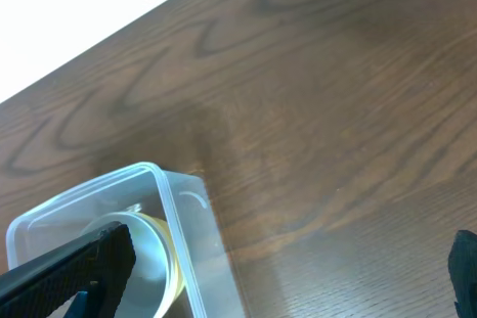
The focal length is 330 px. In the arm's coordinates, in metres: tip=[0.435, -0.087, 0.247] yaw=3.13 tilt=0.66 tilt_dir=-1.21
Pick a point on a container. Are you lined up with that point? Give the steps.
Container: pixel (183, 200)
Spot straight below the gripper: (356, 211)
Error right in the image ≈ -0.184 m
Error up in the image ≈ 0.008 m
Image right, in the arm's axes = (cos(yaw), sin(yaw)) = (cos(3.13), sin(3.13)) = (-1.000, 0.012)
Image up, in the arm's axes = (-sin(yaw), cos(yaw)) = (-0.012, -1.000)
Move = error right × image right + error up × image up = -0.184 × (-1.000, 0.012) + 0.008 × (-0.012, -1.000) = (0.184, -0.010) m
Goal = tip + move = (0.435, -0.087) + (0.184, -0.010) = (0.619, -0.097) m
Distance to move = √(0.184² + (-0.010)²) = 0.184 m
Lined up (within 0.02 m)? 0.184 ≥ 0.02, so no
